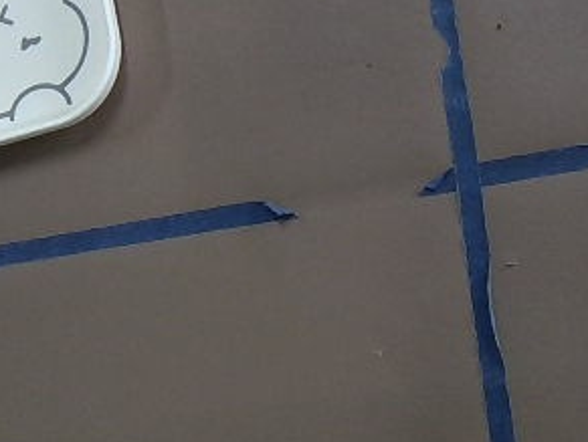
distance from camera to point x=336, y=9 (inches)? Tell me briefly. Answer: Point x=336, y=9 lies at roughly 15.4 inches from the camera.
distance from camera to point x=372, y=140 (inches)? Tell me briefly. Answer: Point x=372, y=140 lies at roughly 15.0 inches from the camera.
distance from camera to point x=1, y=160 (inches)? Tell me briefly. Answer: Point x=1, y=160 lies at roughly 17.2 inches from the camera.
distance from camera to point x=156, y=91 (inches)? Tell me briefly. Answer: Point x=156, y=91 lies at roughly 16.3 inches from the camera.
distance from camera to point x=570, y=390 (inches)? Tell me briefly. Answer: Point x=570, y=390 lies at roughly 13.7 inches from the camera.
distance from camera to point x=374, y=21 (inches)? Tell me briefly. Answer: Point x=374, y=21 lies at roughly 15.1 inches from the camera.
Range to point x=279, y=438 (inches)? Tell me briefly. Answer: The depth of point x=279, y=438 is 15.2 inches.
